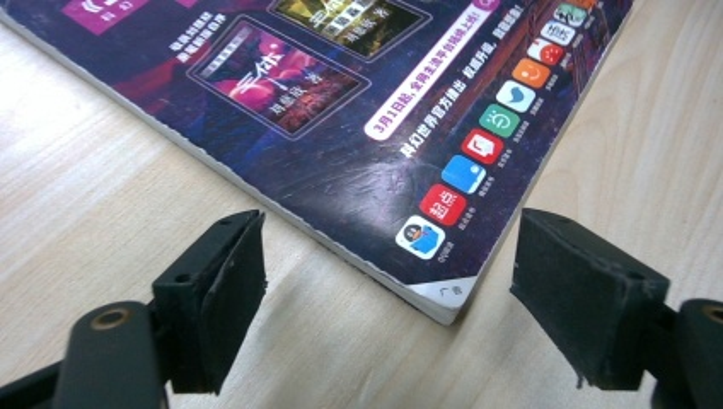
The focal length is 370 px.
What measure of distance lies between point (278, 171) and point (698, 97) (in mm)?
178

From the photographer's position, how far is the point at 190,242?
12.5cm

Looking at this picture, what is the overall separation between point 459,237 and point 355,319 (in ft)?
0.14

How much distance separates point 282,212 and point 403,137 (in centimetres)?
5.1

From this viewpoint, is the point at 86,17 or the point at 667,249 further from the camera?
the point at 86,17

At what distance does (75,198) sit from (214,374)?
10.5cm

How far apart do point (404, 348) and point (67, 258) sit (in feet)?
0.37

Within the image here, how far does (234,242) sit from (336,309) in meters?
0.05

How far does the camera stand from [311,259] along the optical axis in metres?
0.12

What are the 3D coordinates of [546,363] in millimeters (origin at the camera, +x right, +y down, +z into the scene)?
(55, 48, 110)

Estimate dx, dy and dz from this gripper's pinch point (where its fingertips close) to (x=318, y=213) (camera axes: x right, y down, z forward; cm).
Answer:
(-2.4, -0.5, 0.7)

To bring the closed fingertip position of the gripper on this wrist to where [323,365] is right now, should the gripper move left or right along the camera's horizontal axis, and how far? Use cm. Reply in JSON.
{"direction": "left", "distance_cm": 2.1}

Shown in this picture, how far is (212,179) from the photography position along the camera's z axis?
0.14m

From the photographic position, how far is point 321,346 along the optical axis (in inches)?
4.38

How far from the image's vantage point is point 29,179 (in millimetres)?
134

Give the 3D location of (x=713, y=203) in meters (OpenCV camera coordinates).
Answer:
(0.129, 0.000, 0.135)

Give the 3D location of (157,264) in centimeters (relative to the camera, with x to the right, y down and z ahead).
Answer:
(-6.7, 2.0, 12.1)

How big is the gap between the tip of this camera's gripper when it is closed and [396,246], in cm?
0.6

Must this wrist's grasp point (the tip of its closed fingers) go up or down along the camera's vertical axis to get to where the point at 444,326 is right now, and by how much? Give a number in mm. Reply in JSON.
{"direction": "down", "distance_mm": 30}

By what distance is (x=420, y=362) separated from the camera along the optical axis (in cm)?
11.0

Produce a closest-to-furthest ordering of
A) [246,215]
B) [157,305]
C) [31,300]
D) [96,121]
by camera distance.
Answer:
[157,305] → [246,215] → [31,300] → [96,121]

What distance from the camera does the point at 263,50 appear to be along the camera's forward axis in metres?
0.15

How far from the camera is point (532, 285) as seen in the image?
84mm

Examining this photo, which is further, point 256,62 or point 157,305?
point 256,62

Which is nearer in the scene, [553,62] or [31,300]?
[31,300]

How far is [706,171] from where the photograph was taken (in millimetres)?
141

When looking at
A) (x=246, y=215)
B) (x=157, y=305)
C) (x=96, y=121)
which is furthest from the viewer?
(x=96, y=121)
